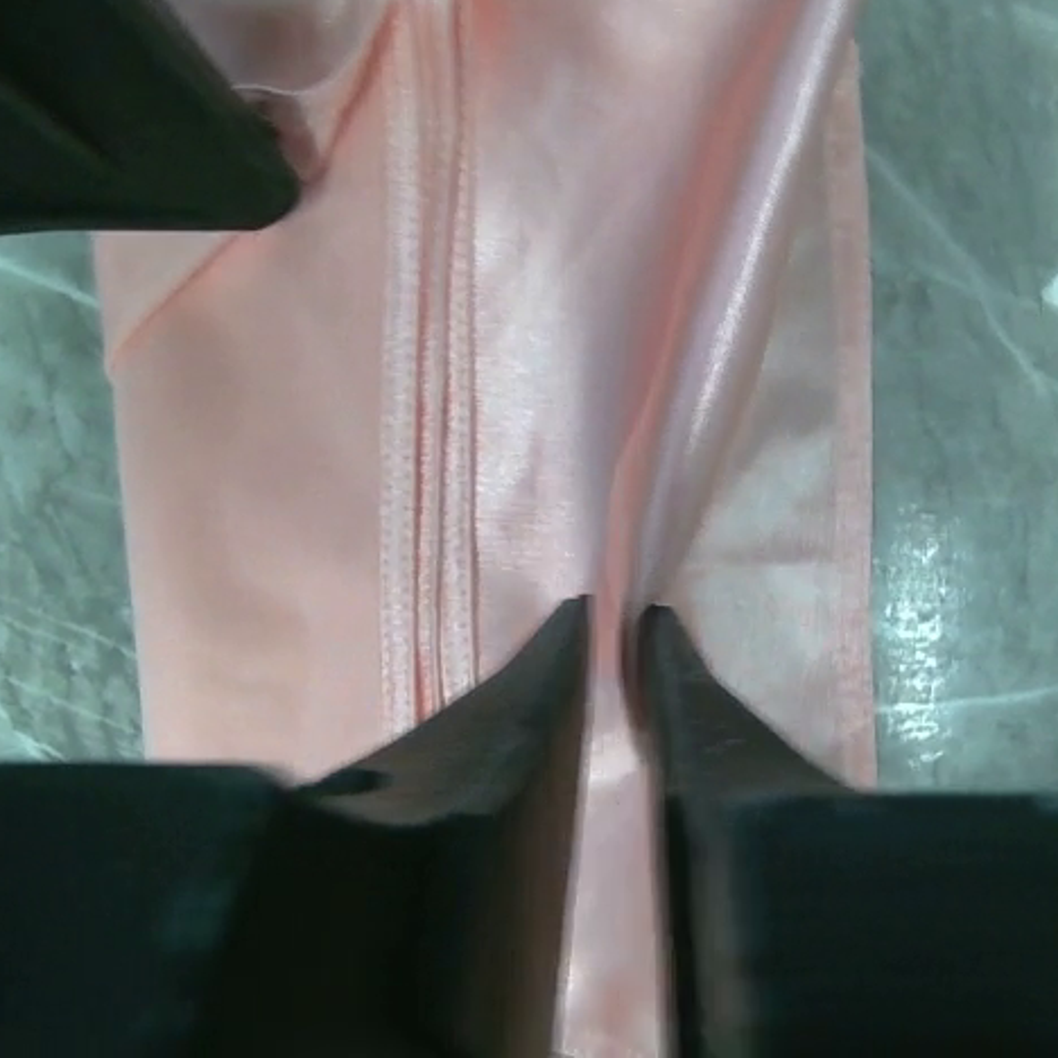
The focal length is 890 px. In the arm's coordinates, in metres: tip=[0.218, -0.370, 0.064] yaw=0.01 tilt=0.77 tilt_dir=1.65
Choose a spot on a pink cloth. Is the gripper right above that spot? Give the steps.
Pink cloth: pixel (543, 356)
Going straight down, the gripper lands at: (639, 579)
Offset right in the image ≈ -0.021 m
Offset up in the image ≈ 0.048 m
Image right, in the arm's axes = (cos(yaw), sin(yaw)) = (cos(0.01), sin(0.01)) = (1.000, 0.010)
Image up, in the arm's axes = (-sin(yaw), cos(yaw)) = (-0.010, 1.000)
Move = offset right * image right + offset up * image up = -0.021 * (1.000, 0.010) + 0.048 * (-0.010, 1.000) = (-0.021, 0.048) m
Target = tip + move = (0.218, -0.370) + (-0.021, 0.048) = (0.197, -0.322) m
Distance to move = sqrt((-0.021)^2 + 0.048^2) = 0.052 m
Lined up (within 0.02 m)? 0.052 >= 0.02, so no
